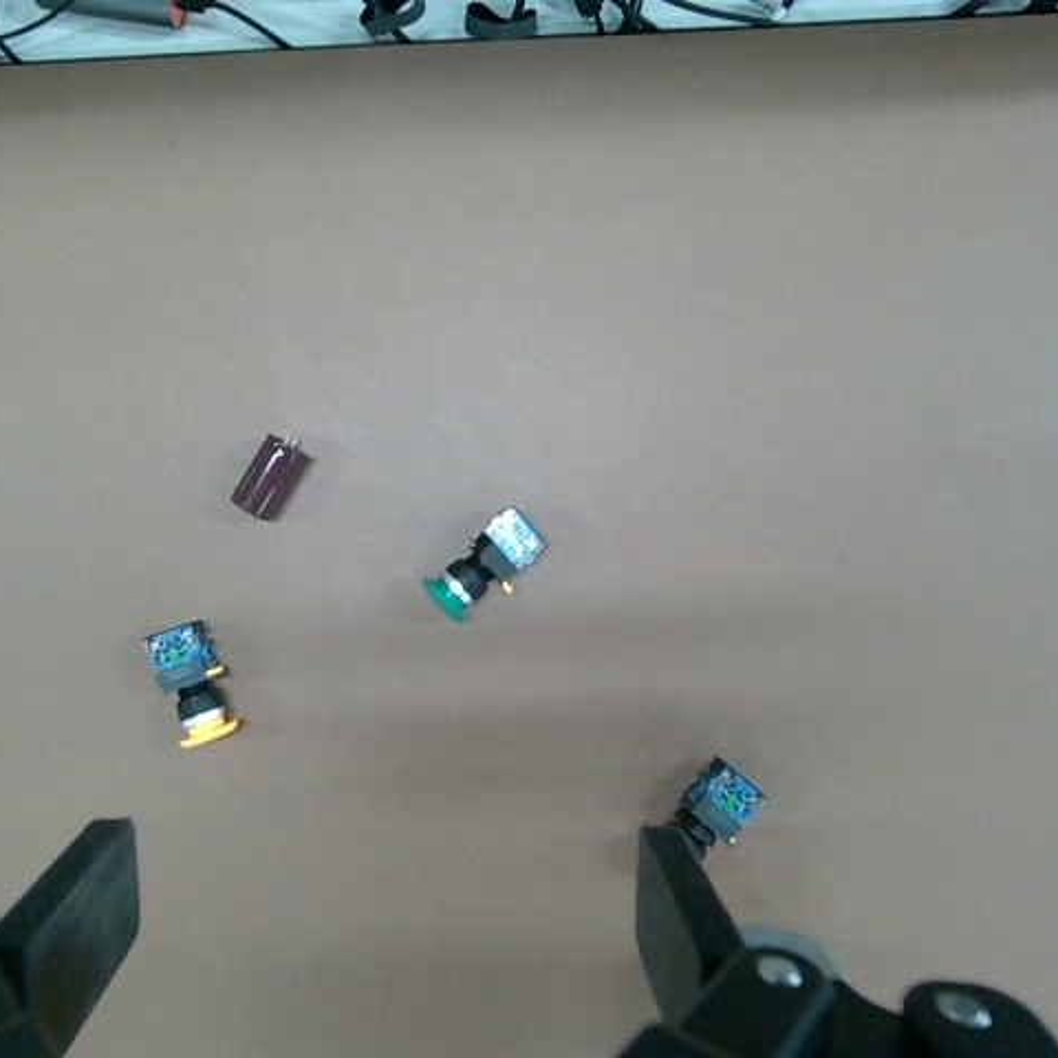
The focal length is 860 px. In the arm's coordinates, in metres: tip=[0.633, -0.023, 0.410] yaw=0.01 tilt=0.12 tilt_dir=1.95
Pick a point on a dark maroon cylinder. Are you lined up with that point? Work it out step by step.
Dark maroon cylinder: pixel (265, 486)
Where the gripper would land: (454, 620)
Offset right in the picture ~ -0.121 m
Offset up in the picture ~ 0.089 m
Picture right, in the arm's axes = (cos(yaw), sin(yaw)) = (cos(0.01), sin(0.01)) = (1.000, 0.010)
Picture up, in the arm's axes = (-sin(yaw), cos(yaw)) = (-0.010, 1.000)
Move = offset right * picture right + offset up * picture up = -0.121 * (1.000, 0.010) + 0.089 * (-0.010, 1.000) = (-0.122, 0.088) m
Target = tip + move = (0.633, -0.023) + (-0.122, 0.088) = (0.511, 0.065) m
Length of the move = sqrt((-0.122)**2 + 0.088**2) = 0.150 m
Lined up (within 0.02 m)? 0.150 >= 0.02, so no
